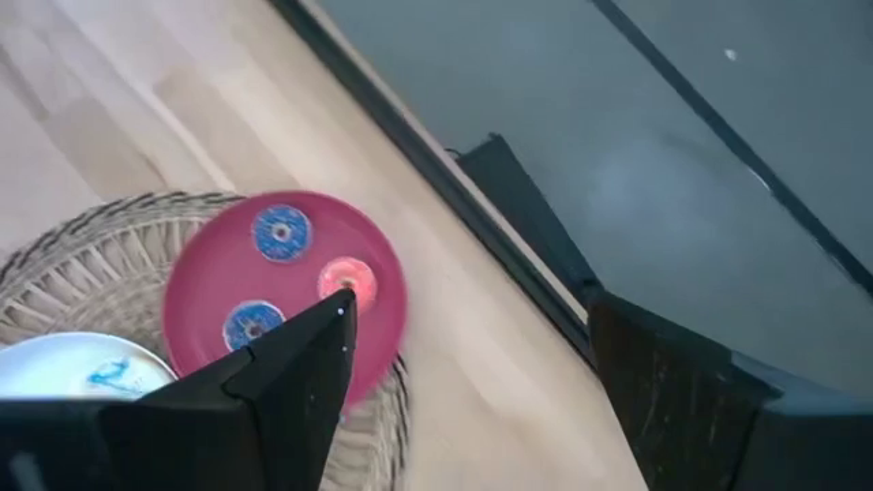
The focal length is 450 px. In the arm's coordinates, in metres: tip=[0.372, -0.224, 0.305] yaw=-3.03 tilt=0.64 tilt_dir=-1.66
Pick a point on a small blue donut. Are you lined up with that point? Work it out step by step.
Small blue donut: pixel (283, 227)
Spot straight below the gripper: (398, 353)
Gap right in the image ≈ -0.107 m
Gap up in the image ≈ 0.107 m
Image right, in the arm's axes = (cos(yaw), sin(yaw)) = (cos(-3.03), sin(-3.03)) = (-0.994, -0.111)
Image up, in the arm's axes = (-sin(yaw), cos(yaw)) = (0.111, -0.994)
Move = gap right × image right + gap up × image up = -0.107 × (-0.994, -0.111) + 0.107 × (0.111, -0.994) = (0.118, -0.094) m
Goal = tip + move = (0.372, -0.224) + (0.118, -0.094) = (0.490, -0.318) m
Length of the move = √(0.118² + (-0.094)²) = 0.151 m
Lined up (within 0.02 m)? 0.151 ≥ 0.02, so no
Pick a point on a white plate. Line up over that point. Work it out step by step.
White plate: pixel (64, 366)
Spot straight below the gripper: (398, 353)
Gap right in the image ≈ -0.260 m
Gap up in the image ≈ -0.013 m
Image right, in the arm's axes = (cos(yaw), sin(yaw)) = (cos(-3.03), sin(-3.03)) = (-0.994, -0.111)
Image up, in the arm's axes = (-sin(yaw), cos(yaw)) = (0.111, -0.994)
Move = gap right × image right + gap up × image up = -0.260 × (-0.994, -0.111) + (-0.013) × (0.111, -0.994) = (0.257, 0.042) m
Goal = tip + move = (0.372, -0.224) + (0.257, 0.042) = (0.629, -0.182) m
Length of the move = √(0.257² + 0.042²) = 0.260 m
Lined up before the move (within 0.02 m)? 0.260 ≥ 0.02, so no
